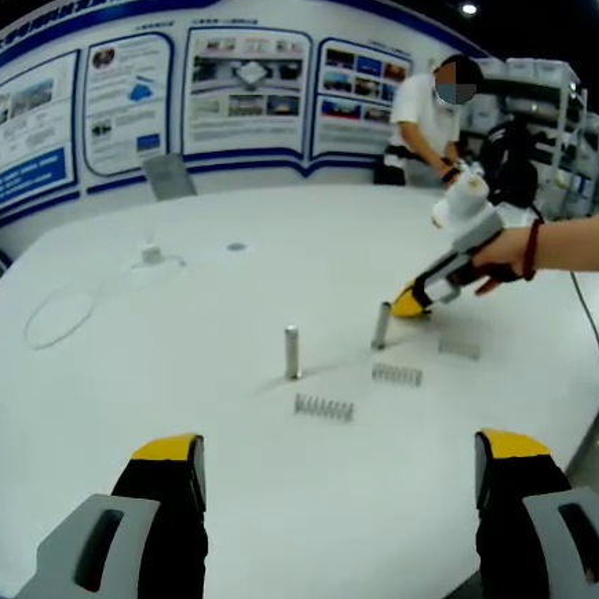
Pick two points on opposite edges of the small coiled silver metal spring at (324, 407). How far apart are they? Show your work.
Real span ≈ 5.3 cm
Opposite edges: (295, 402), (352, 412)
Span in the image = sqrt((352 - 295)^2 + (412 - 402)^2) = 58 px
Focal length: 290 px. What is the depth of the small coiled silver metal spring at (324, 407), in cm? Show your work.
Distance = focal length * real span / span in the image = 290 * 5.3 / 58 = 26.5 cm
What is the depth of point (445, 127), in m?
1.346
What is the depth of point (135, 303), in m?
0.361
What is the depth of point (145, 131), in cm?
145.1
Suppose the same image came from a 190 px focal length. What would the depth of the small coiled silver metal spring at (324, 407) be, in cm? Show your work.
Distance = focal length * real span / span in the image = 190 * 5.3 / 58 = 17.4 cm
